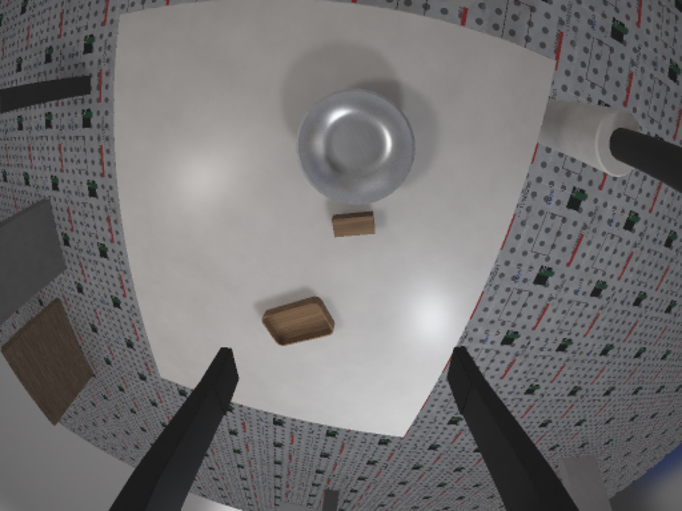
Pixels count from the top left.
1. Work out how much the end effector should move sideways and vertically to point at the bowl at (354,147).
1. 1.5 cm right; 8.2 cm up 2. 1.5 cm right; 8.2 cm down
1
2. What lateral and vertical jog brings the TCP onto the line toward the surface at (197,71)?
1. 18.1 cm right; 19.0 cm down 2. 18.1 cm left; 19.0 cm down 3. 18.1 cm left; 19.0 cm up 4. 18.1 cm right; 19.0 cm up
3
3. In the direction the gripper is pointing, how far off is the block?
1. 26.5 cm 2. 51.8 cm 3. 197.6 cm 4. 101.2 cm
1
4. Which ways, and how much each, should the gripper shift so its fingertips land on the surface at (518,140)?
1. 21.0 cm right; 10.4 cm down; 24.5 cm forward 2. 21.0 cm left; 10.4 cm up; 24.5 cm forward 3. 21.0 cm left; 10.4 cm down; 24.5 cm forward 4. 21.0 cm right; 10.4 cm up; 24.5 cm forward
4
